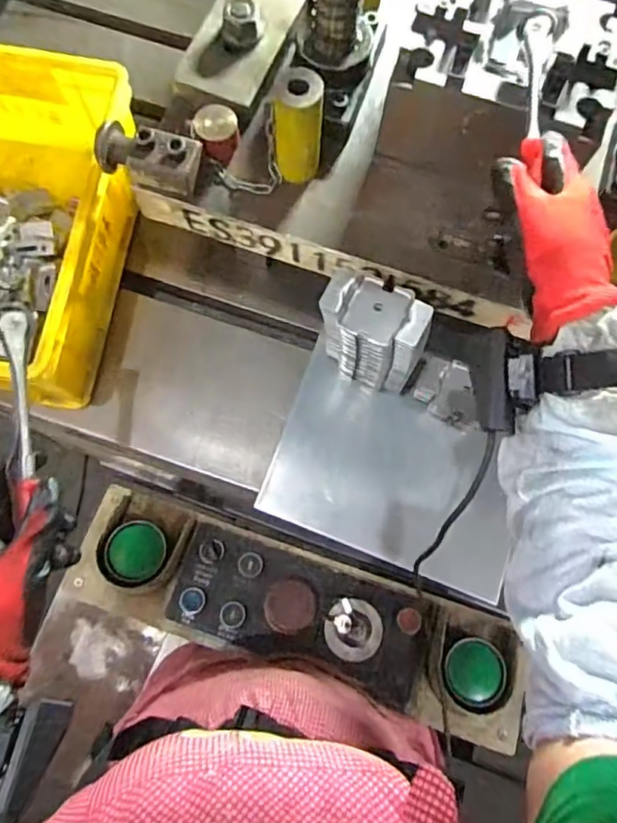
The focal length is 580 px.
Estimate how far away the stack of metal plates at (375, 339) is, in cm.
55.8
